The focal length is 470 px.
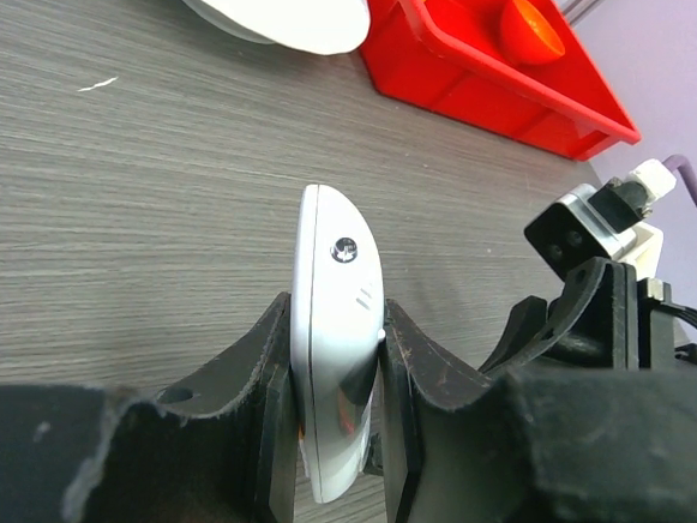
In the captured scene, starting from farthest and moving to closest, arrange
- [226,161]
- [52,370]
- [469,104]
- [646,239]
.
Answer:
[469,104]
[226,161]
[646,239]
[52,370]

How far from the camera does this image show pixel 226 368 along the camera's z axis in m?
0.091

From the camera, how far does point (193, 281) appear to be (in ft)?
0.736

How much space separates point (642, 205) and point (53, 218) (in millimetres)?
264

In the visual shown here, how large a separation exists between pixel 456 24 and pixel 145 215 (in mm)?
542

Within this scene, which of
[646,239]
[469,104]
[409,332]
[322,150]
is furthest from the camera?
[469,104]

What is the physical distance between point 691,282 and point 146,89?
686mm

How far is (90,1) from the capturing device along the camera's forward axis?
0.871 feet

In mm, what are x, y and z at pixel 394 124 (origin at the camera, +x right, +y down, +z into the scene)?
(39, -118, 403)

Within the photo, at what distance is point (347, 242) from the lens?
98 mm

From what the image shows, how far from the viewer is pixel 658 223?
65.2cm

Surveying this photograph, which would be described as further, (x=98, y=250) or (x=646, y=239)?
(x=646, y=239)

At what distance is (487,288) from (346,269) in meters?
0.297

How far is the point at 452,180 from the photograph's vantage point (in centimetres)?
41.9

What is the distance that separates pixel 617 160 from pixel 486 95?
1.242ft

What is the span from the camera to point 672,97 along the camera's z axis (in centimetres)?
64.8

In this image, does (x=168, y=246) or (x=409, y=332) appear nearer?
(x=409, y=332)

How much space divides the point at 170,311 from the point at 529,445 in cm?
19.9

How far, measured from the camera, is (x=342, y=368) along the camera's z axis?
10.0cm

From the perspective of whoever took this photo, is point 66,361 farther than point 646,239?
No

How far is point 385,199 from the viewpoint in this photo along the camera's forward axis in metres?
0.346

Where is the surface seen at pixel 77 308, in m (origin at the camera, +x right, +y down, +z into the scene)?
(-0.109, 0.019, 0.188)

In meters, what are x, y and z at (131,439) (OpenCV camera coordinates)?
(-0.017, 0.014, 0.038)
